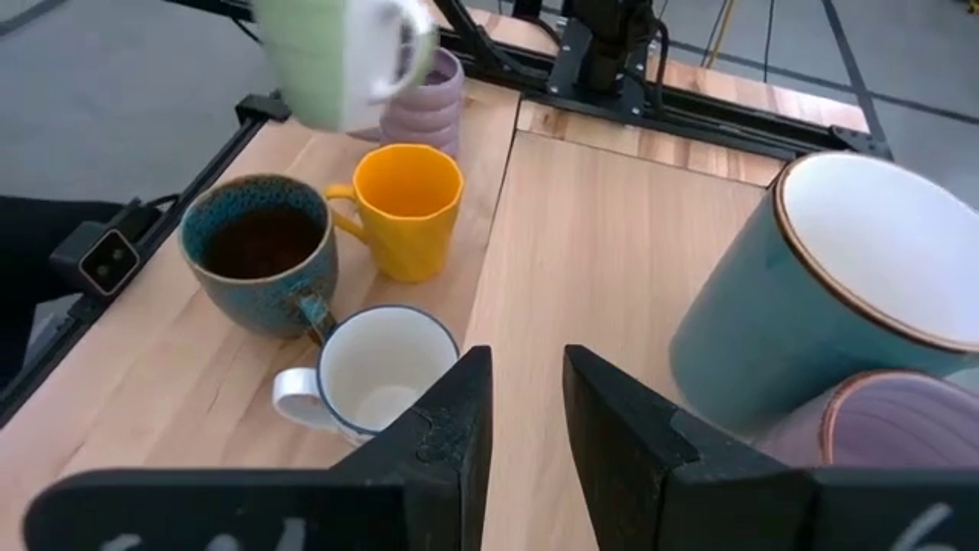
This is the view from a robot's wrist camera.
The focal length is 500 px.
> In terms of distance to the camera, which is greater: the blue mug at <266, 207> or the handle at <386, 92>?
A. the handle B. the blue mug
B. the blue mug
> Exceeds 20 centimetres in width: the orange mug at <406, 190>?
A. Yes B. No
B. No
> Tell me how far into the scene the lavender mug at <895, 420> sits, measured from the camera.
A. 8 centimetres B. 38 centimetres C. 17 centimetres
C. 17 centimetres
